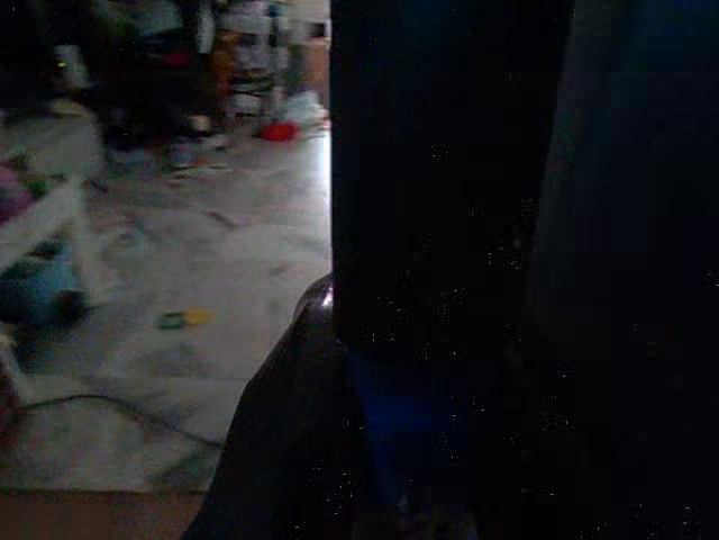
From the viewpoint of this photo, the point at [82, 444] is 951 mm away.
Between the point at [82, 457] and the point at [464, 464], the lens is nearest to the point at [464, 464].
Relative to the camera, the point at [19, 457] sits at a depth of 918 mm.
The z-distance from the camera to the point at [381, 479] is 68 mm.
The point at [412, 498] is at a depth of 69 mm.
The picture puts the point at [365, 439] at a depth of 66 mm.
